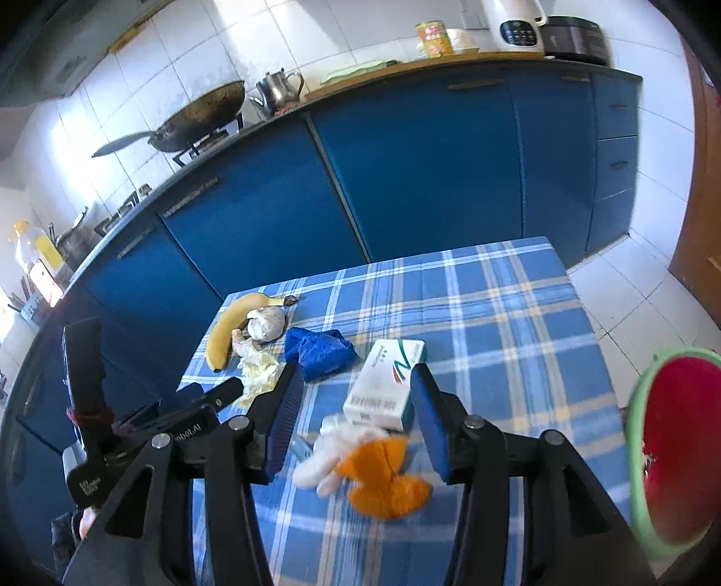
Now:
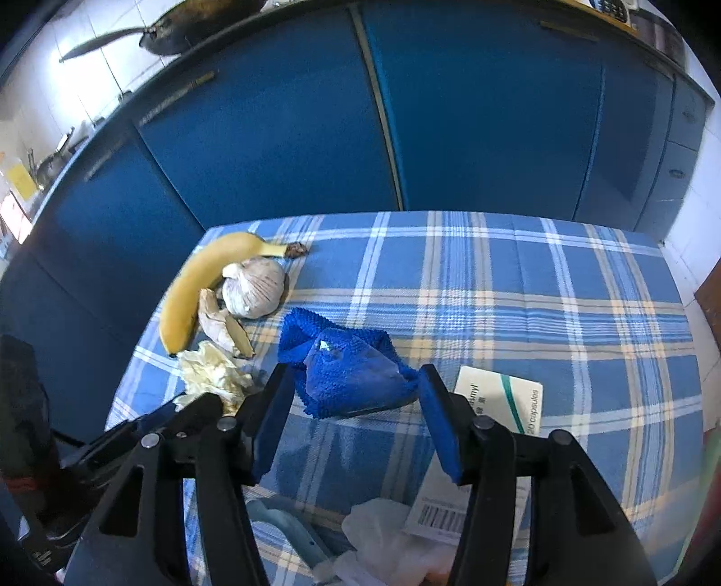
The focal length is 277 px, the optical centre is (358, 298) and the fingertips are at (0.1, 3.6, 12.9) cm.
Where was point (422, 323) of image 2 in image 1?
[362, 326]
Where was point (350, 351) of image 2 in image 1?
[320, 340]
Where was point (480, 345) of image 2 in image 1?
[393, 331]
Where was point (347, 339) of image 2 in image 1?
[319, 335]
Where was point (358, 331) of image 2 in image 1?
[325, 332]
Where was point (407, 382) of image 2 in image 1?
[349, 350]
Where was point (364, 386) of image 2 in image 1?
[327, 355]
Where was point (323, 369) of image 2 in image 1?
[307, 352]
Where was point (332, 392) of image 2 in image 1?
[312, 363]
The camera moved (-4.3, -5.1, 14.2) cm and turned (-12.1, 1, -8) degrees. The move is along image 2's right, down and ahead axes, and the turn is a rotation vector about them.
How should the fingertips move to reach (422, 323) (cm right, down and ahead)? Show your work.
In image 1: (362, 326)
Lens distortion: small
Without the rotation = (362, 326) rotated by (12.1, -1, 8) degrees = (357, 267)
Disparity in x = 357 - 422 = -65 px
Pixels from centre = 357 - 358 = -1 px
Depth = (focal length × move right - pixels from centre × move ahead) / disparity = (277 × (-4.3) - (-1) × 14.2) / (-65) = (-1191.1 - (-14.2)) / (-65) = -1176.9 / (-65) = 18.1 cm
Right of the camera = (x - centre x) × depth / focal length = (422 - 358) × 18.1 / 277 = 4.2 cm
Down from the camera = (y - centre y) × depth / focal length = (323 - 298) × 18.1 / 277 = 1.6 cm
From the fingertips = (right, down, depth) - fingertips = (4.2, 1.6, 18.1) - (0.1, 3.6, 12.9) = (4.1, -2.0, 5.2) cm
Between the fingers? no
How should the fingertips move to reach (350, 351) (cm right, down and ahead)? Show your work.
In image 1: (320, 340)
Lens distortion: small
Without the rotation = (320, 340) rotated by (12.1, -1, 8) degrees = (314, 275)
Disparity in y = 275 - 351 = -76 px
Pixels from centre = 275 - 298 = -23 px
Depth = (focal length × move down - pixels from centre × move ahead) / disparity = (277 × (-5.1) - (-23) × 14.2) / (-76) = (-1412.7 - (-326.6)) / (-76) = -1086.1 / (-76) = 14.3 cm
Right of the camera = (x - centre x) × depth / focal length = (350 - 358) × 14.3 / 277 = -0.4 cm
Down from the camera = (y - centre y) × depth / focal length = (351 - 298) × 14.3 / 277 = 2.7 cm
From the fingertips = (right, down, depth) - fingertips = (-0.4, 2.7, 14.3) - (0.1, 3.6, 12.9) = (-0.5, -0.9, 1.4) cm
Between the fingers? maybe
